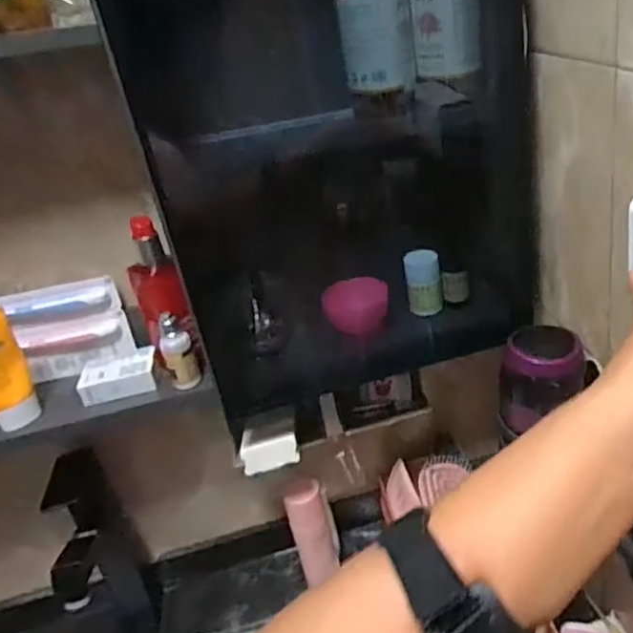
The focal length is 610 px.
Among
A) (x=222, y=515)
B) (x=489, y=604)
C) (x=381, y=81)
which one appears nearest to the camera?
(x=489, y=604)

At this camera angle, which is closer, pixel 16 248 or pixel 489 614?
pixel 489 614

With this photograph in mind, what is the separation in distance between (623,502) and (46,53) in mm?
638

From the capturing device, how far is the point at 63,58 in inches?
25.16

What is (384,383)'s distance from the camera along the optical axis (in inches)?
31.05

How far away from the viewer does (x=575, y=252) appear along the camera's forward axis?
590mm

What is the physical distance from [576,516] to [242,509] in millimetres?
693

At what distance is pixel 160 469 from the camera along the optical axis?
86.1cm

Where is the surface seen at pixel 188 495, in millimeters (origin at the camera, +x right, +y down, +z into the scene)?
(-161, 235, 870)

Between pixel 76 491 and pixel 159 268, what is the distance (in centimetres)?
33.9

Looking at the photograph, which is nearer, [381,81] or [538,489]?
[538,489]

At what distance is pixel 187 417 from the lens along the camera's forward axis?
0.83m

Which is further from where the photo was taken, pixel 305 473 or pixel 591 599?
pixel 305 473

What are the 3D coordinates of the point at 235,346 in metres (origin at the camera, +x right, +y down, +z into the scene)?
(-0.082, 0.030, 0.691)

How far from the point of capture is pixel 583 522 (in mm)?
263

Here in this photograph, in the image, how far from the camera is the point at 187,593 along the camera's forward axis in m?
0.95

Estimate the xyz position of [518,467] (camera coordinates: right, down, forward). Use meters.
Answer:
(0.095, 0.070, 0.279)

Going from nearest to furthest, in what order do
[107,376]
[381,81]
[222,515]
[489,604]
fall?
[489,604] → [381,81] → [107,376] → [222,515]

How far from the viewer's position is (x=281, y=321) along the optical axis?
72.0cm

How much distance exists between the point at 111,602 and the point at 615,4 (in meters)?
0.93

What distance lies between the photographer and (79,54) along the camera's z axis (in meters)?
0.64

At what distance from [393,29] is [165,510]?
0.67m

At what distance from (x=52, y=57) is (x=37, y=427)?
0.37 m
